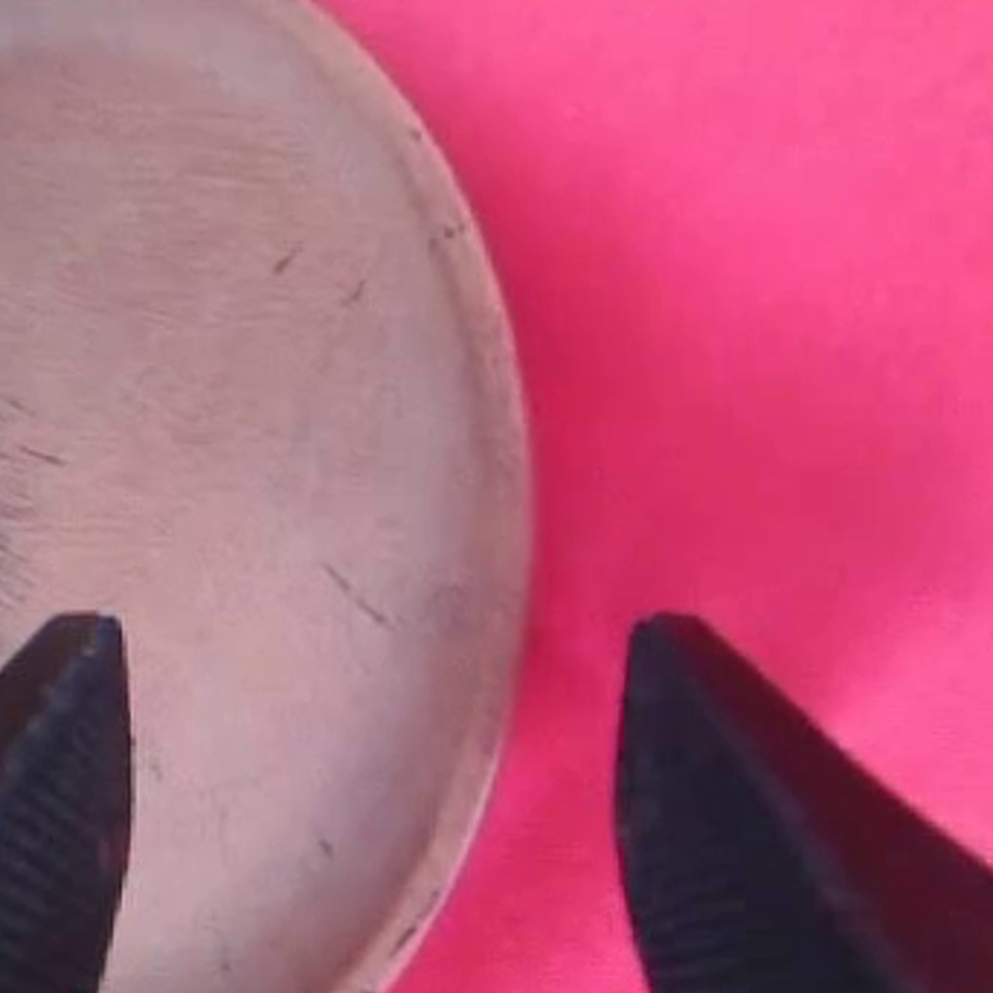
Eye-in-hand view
If the goal is to get the brown plate located at <88, 303> nearer the photo's vertical midline, should I tap its left or right side? -> left
Assuming x increases rightward, does the brown plate located at <88, 303> have a larger x-coordinate than the image's centre pixel? -> no
